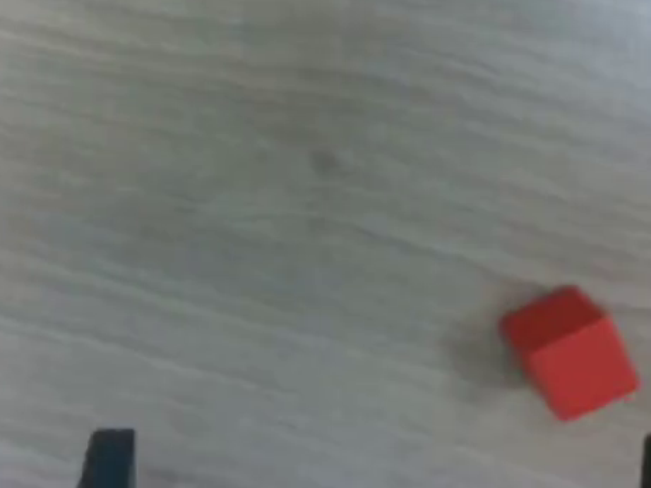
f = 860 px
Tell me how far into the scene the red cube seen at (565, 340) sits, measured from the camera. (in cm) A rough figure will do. 25 centimetres.
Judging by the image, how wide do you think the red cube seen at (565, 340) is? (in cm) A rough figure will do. 3 centimetres.
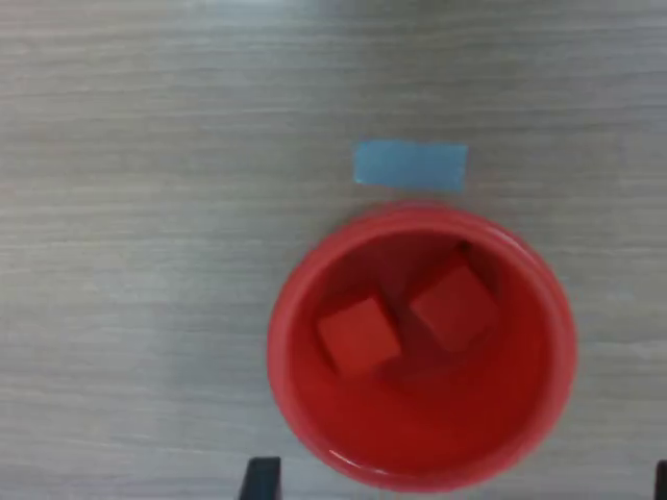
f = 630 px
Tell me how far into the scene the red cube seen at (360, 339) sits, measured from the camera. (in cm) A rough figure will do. 25 centimetres.
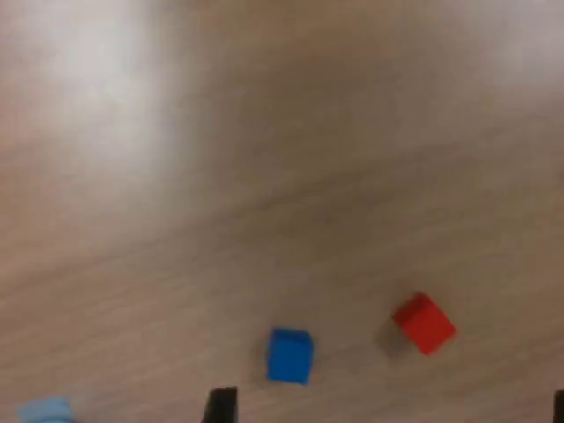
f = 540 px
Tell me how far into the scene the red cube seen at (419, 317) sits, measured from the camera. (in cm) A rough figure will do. 33 centimetres.
